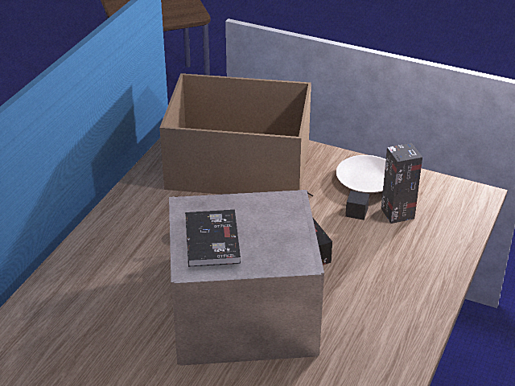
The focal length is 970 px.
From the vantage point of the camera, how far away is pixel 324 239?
2.560 meters

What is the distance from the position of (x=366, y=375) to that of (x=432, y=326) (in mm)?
240

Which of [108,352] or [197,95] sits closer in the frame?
[108,352]

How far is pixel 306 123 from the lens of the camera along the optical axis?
283.9 cm

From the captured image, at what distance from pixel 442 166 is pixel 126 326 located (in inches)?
54.10

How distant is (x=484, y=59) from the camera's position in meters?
4.998

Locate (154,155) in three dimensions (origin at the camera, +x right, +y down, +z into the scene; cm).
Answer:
(-32.0, -11.6, 299.4)

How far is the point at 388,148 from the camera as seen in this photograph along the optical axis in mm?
2648

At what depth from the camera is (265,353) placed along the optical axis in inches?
90.96

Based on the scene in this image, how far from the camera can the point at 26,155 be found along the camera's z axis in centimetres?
254.2

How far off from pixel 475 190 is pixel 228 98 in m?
0.793

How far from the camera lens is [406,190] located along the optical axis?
105.16 inches

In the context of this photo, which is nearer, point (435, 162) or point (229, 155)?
point (229, 155)

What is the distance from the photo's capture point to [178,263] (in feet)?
7.213

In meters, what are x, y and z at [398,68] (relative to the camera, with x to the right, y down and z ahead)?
(0.461, -0.406, 3.158)

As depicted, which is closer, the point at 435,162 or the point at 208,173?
the point at 208,173

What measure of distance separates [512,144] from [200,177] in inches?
41.37
